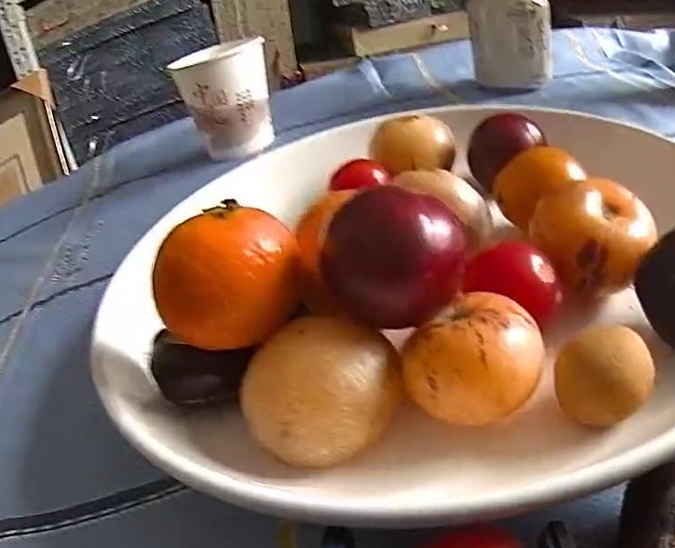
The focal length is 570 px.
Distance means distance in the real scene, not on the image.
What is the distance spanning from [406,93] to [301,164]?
0.209 metres

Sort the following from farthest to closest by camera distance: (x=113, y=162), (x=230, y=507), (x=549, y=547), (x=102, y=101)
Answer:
1. (x=102, y=101)
2. (x=113, y=162)
3. (x=230, y=507)
4. (x=549, y=547)

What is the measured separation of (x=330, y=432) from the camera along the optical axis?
0.137 m

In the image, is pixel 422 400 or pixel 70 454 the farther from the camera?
pixel 70 454

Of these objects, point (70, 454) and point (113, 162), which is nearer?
point (70, 454)

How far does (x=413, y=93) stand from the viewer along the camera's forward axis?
467 mm

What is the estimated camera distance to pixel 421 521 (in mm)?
100

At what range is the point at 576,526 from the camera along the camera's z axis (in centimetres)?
12.4

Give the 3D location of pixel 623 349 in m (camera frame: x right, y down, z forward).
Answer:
(0.073, 0.017, 0.130)

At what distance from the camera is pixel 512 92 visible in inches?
16.83

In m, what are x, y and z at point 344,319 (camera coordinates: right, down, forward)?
(0.002, 0.012, 0.152)

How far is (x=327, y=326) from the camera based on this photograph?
15.0 centimetres

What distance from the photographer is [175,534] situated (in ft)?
0.509

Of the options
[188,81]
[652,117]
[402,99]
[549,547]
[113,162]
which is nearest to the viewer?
[549,547]

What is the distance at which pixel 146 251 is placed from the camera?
241 millimetres

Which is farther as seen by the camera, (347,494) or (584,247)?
(584,247)

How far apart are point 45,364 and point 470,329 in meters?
0.219

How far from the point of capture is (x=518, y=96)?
1.371 feet

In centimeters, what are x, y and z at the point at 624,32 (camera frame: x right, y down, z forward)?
(28.5, -27.8, 51.3)

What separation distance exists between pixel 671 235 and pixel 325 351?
0.113 m

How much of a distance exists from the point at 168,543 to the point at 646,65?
53.8 cm

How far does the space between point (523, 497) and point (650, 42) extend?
1.895ft

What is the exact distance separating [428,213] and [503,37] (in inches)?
12.99
